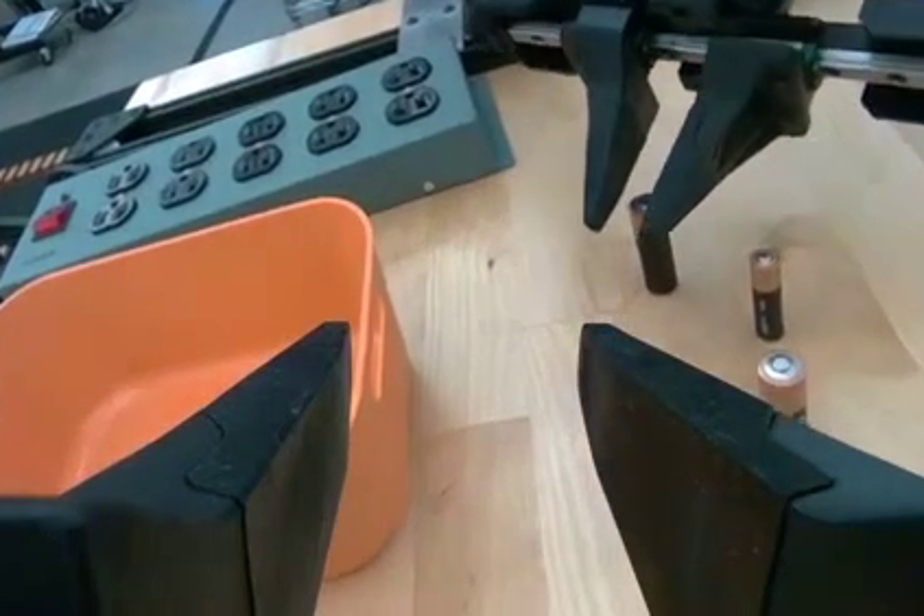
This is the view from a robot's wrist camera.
Input: Suppose a half-photo thumbnail must include the battery @ (654, 269). Which half, left or right, should it show?
Output: right
Input: I want a half-size crop that excludes the part of the orange bin @ (114, 346). Which half do I discard, left or right?
Output: left
Input: If the camera were rotated 180 degrees about its viewing axis, would the battery @ (654, 269) appear to the right of the gripper?
Output: no
